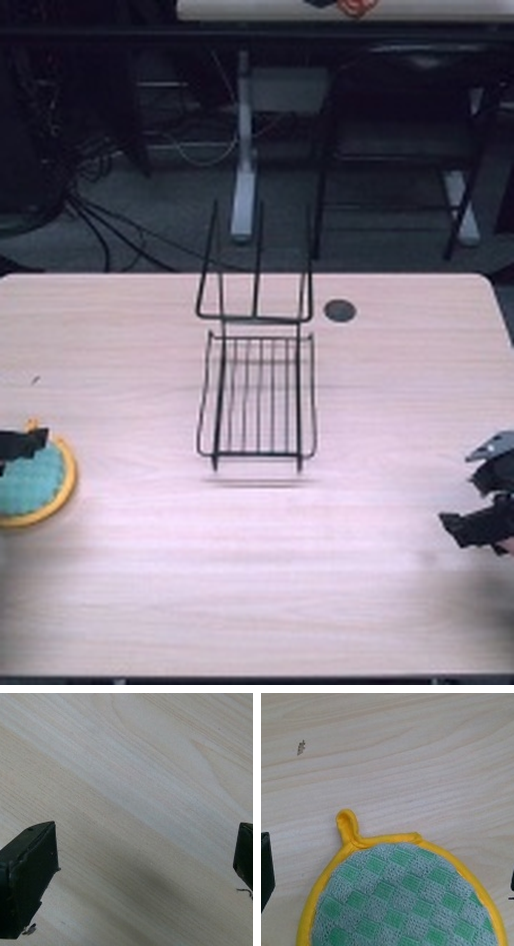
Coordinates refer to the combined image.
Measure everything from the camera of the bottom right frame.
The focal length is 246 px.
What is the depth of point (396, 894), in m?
0.14
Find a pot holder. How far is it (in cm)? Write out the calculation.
Location: (402, 913)
Endpoints: (313, 886), (482, 886)
Size in pixels = 482 − 313 = 169 px
Physical size ≈ 10.3 cm
Distance = focal length × physical size ÷ size in pixels = 246 × 10.3 ÷ 169 = 15.0 cm
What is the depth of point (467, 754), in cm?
21.4
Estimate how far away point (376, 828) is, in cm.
18.7
